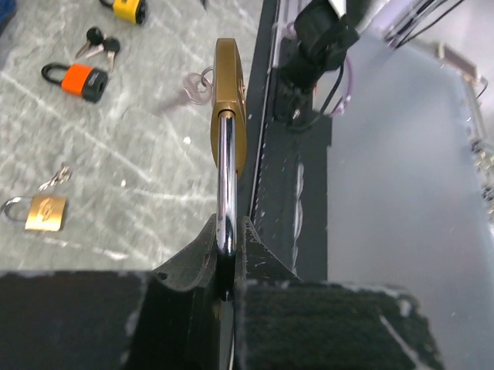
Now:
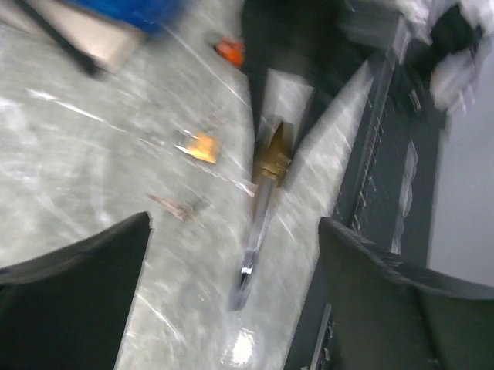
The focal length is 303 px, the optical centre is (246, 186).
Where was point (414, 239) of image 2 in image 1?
[316, 266]
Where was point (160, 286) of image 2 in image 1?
out of view
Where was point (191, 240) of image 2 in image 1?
hidden
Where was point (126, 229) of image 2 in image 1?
on the gripper
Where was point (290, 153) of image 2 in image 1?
moved
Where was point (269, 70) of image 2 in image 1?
moved
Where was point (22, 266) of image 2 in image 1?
on the gripper
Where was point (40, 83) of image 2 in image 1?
out of view
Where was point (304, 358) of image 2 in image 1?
out of view
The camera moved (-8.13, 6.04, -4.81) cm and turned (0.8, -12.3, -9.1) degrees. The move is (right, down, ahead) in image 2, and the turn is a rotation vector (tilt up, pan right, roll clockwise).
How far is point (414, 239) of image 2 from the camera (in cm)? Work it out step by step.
Match in image 1: (316, 266)
Lens distortion: small
Without the rotation = (316, 266) rotated by (-0.8, 12.3, 9.1) degrees = (374, 293)
Shift in y = 293 - 239 = 54 px
Pixels from centre = 293 - 186 = 107 px
Depth = (focal length * move down - pixels from centre * move ahead) / shift = (303 * 6.04 - 107 * (-4.81)) / 54 = (1830.12 - (-514.67)) / 54 = 2344.79 / 54 = 43.4 cm
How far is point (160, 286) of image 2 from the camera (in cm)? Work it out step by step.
Match in image 1: out of view, so can't triangulate
Depth: about 34.2 cm
